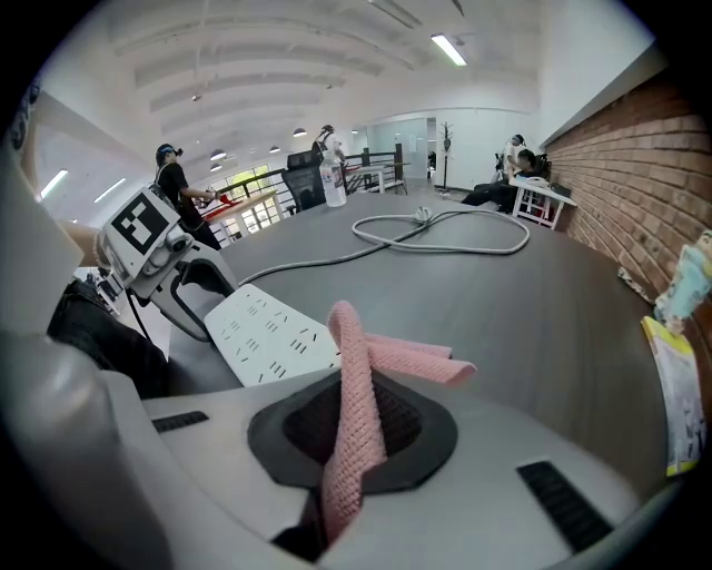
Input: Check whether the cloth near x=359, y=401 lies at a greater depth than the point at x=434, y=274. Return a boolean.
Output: False
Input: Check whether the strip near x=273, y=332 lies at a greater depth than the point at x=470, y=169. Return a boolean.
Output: False
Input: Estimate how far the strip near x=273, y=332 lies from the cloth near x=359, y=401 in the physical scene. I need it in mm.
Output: Around 116 millimetres
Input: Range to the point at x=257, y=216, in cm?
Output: Around 277.8 centimetres
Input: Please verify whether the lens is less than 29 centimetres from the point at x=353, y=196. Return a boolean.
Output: False
